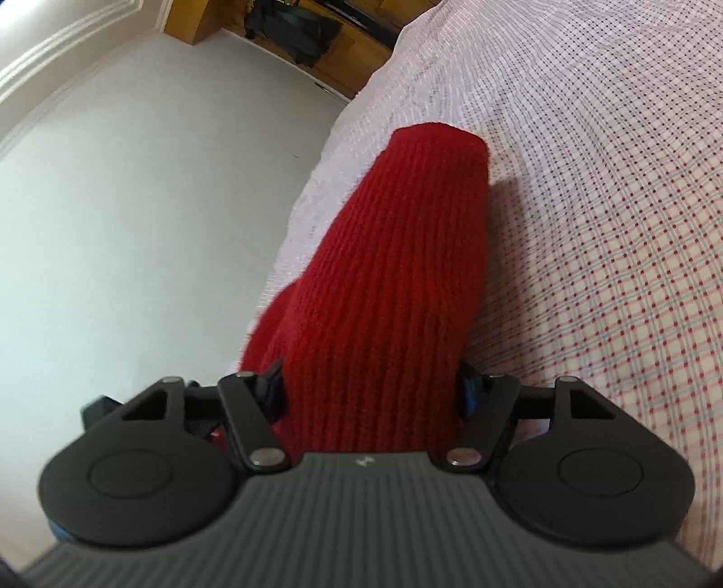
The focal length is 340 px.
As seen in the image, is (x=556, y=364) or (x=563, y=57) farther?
(x=563, y=57)

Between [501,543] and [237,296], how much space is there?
7.063ft

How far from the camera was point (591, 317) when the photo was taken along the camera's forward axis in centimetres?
12.9

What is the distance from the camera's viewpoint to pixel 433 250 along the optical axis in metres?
0.14

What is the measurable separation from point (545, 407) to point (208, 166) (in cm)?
262.2

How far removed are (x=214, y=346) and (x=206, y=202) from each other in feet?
3.28

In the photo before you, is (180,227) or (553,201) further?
(180,227)

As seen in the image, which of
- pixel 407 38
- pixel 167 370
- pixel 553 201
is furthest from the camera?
pixel 167 370

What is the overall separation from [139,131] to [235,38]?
193.5cm

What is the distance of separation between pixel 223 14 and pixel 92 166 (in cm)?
237.1

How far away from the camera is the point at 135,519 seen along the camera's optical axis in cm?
3.5

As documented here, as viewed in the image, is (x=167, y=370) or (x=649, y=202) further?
(x=167, y=370)

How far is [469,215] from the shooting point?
161mm

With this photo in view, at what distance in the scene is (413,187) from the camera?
16.0cm

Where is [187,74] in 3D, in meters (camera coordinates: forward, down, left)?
(2.344, -1.948, 1.662)

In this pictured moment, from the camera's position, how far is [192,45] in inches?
97.53

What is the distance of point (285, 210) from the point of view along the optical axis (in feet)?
8.07

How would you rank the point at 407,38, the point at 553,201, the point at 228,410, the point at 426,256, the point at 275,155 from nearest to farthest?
the point at 228,410
the point at 426,256
the point at 553,201
the point at 407,38
the point at 275,155

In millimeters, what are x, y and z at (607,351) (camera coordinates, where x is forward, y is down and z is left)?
(115, 28, -102)

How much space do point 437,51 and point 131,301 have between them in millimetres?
1921

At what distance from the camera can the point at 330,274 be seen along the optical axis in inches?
5.15

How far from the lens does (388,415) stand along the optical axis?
10.3 cm

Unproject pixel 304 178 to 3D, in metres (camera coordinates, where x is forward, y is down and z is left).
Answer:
(2.687, -0.893, 0.519)
